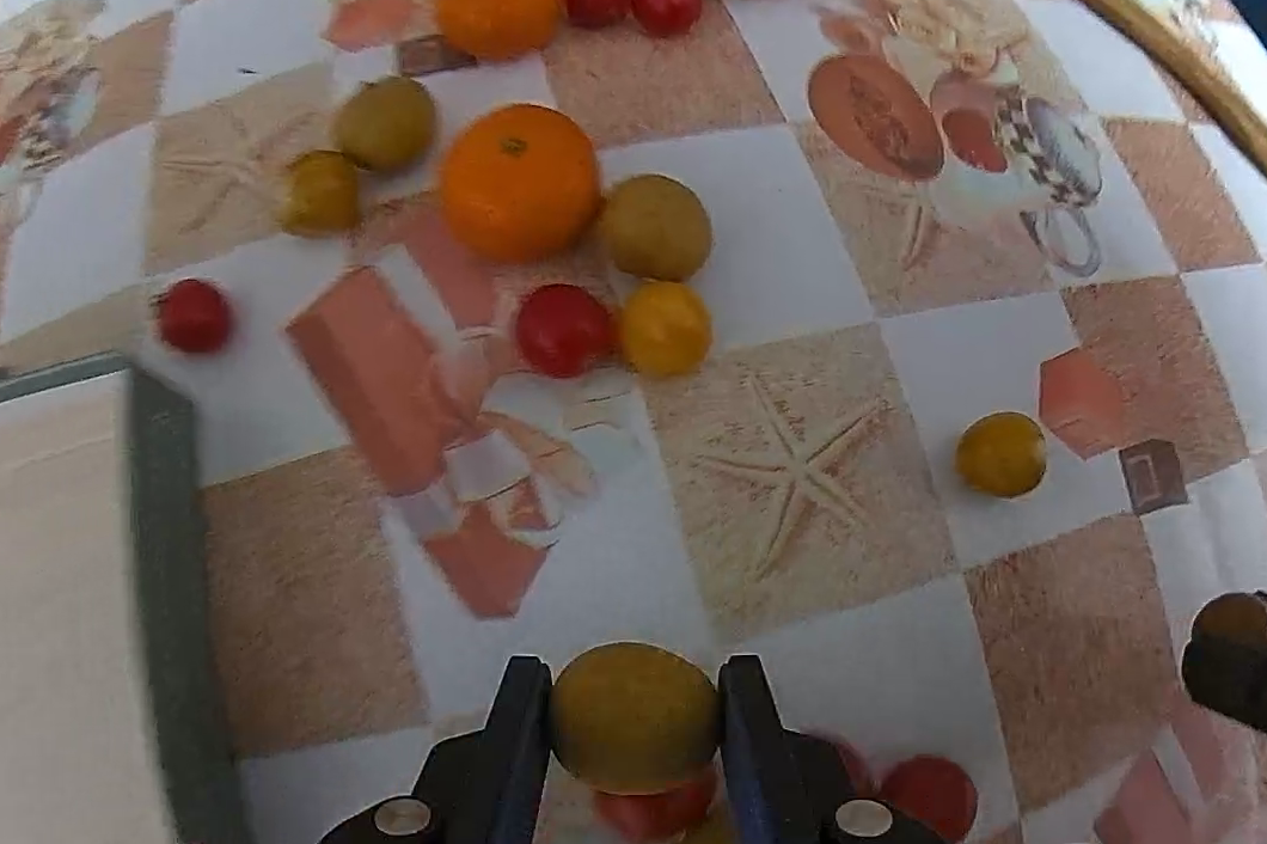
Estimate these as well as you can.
Prompt: If an editor dragged the two together until they overlapped, respecting occlusion by depth, which of the small red tomato at (564, 331) or the yellow fruit at (630, 715) would get covered?
Response: the small red tomato

Prompt: If a gradient fades the image to black at its bottom edge, which of the yellow fruit at (630, 715) or the small red tomato at (564, 331) would be dimmed more?
Response: the yellow fruit

Prompt: Of the small red tomato at (564, 331) and the yellow fruit at (630, 715), is the small red tomato at (564, 331) the one that isn't nearer the camera?
Response: yes

